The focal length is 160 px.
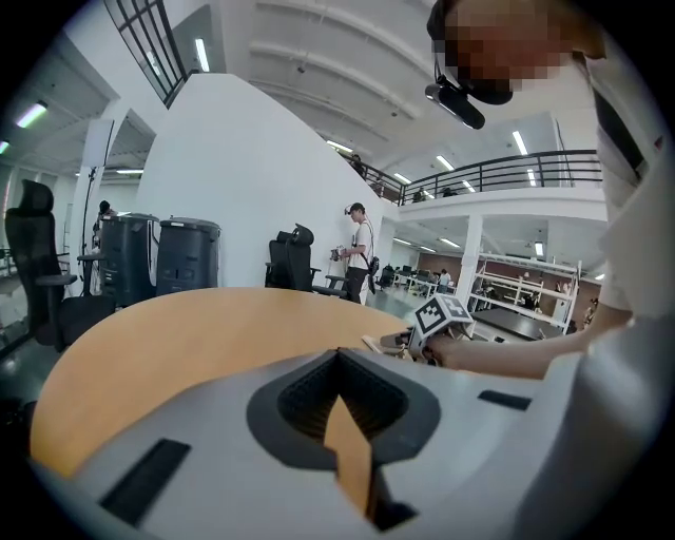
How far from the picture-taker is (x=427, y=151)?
4626 mm

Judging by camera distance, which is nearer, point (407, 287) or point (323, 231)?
point (323, 231)

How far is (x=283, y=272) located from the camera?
1.983 m

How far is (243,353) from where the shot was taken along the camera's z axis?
286mm

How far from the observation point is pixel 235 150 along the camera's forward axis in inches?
63.77

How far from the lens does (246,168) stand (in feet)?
5.724

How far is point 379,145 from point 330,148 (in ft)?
17.620

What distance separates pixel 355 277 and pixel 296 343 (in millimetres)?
1872

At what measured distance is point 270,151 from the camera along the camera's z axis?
1821mm

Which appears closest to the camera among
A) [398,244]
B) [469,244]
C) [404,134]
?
[469,244]

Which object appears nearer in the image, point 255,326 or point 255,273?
point 255,326

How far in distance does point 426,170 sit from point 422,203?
362.5 cm

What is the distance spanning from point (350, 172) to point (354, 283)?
1.833m

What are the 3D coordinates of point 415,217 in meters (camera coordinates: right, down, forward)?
(2.245, -1.531, 4.207)

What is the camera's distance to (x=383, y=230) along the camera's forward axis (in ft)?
18.798

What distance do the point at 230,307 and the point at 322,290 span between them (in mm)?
696

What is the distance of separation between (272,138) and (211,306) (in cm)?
246.6

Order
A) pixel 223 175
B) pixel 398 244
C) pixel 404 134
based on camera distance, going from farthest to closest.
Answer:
pixel 398 244 → pixel 404 134 → pixel 223 175

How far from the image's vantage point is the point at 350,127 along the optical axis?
4986 millimetres

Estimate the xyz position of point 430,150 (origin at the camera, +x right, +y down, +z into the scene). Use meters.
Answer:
(3.465, -4.475, 4.555)

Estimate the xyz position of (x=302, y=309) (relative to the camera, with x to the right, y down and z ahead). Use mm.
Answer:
(-138, 153, 603)

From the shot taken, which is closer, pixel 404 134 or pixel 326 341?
pixel 326 341

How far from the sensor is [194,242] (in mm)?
1156
